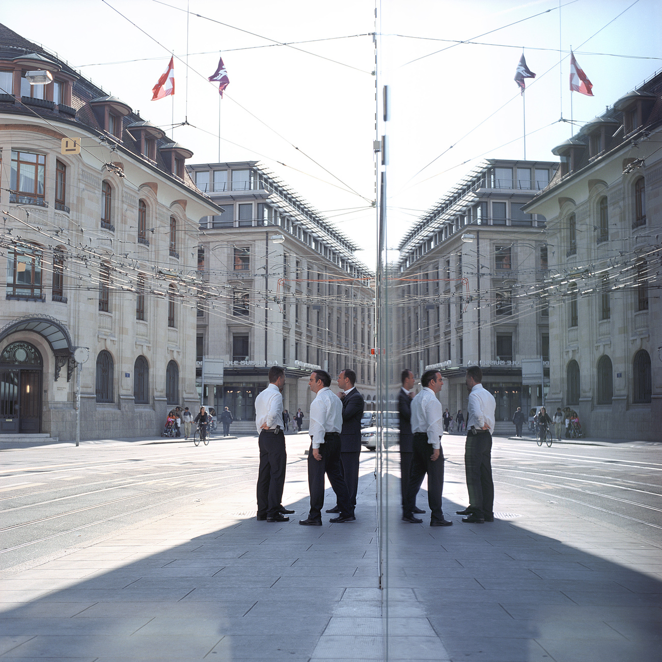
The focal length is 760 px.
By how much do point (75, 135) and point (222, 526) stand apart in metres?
25.0

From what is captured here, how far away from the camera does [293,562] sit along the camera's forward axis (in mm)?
5938

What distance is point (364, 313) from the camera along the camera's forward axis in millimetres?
5805

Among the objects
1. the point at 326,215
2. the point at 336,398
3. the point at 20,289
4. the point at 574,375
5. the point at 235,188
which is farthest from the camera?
the point at 235,188

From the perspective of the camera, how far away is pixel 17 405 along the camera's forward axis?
29.0 m

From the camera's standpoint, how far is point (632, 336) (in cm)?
223

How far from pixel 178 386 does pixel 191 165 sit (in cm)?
2411

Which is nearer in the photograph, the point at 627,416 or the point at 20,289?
the point at 627,416

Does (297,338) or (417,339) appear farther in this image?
(297,338)

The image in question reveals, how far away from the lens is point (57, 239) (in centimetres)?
2659

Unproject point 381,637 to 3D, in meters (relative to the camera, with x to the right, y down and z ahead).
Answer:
(0.24, 1.44, 3.57)

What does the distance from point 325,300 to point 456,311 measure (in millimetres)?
23658

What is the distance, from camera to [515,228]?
2723mm

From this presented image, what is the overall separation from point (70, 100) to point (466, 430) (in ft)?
101

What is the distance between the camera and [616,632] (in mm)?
2293

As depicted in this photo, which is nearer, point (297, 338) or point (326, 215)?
point (326, 215)

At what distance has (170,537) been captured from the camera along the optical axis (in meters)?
7.37

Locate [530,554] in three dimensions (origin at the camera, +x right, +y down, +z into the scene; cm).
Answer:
(87, 97, 331)

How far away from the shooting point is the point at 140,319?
36.5 meters

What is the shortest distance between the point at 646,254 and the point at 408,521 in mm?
1276

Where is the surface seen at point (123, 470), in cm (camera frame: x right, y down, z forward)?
(-453, 304, 1661)

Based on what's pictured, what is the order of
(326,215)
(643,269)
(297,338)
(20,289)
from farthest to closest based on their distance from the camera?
(297,338)
(20,289)
(326,215)
(643,269)

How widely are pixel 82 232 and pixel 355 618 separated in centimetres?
2903
